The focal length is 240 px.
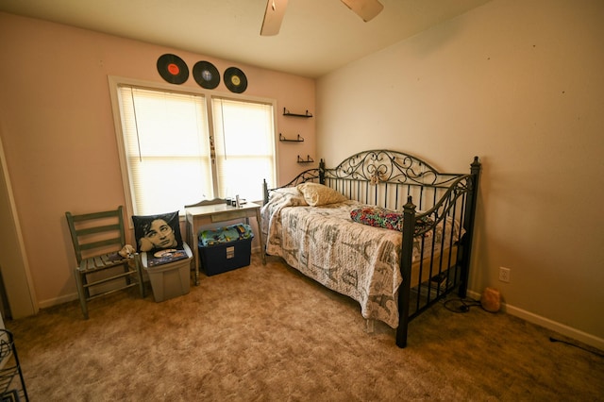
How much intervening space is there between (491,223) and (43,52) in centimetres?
398

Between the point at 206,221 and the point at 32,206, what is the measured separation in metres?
1.40

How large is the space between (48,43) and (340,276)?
311 cm

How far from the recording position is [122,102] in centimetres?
239

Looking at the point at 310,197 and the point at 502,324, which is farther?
the point at 310,197

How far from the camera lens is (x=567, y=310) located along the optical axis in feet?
5.59

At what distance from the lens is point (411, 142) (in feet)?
8.16

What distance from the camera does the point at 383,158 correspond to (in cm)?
278

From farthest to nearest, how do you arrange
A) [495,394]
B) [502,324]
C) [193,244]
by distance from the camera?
[193,244], [502,324], [495,394]

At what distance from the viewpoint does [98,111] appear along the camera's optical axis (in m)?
2.25

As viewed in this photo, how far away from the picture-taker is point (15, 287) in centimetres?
200

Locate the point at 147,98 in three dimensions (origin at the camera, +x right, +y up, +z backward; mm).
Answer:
(-1596, 1059, -2504)

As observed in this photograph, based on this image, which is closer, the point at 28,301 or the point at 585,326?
the point at 585,326

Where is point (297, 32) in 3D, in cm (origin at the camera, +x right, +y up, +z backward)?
(-4, 157, -225)

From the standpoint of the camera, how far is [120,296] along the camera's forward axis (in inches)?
91.0

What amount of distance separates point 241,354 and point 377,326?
101 cm

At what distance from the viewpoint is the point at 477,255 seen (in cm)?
212

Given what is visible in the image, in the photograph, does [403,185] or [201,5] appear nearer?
[201,5]

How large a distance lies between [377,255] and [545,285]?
1.30 metres

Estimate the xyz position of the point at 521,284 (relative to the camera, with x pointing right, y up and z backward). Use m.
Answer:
(1.72, -0.65, -1.89)

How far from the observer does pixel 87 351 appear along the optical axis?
1658 mm

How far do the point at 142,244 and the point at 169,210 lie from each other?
507 millimetres

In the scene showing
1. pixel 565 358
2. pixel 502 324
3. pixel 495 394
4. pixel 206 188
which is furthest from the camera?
pixel 206 188
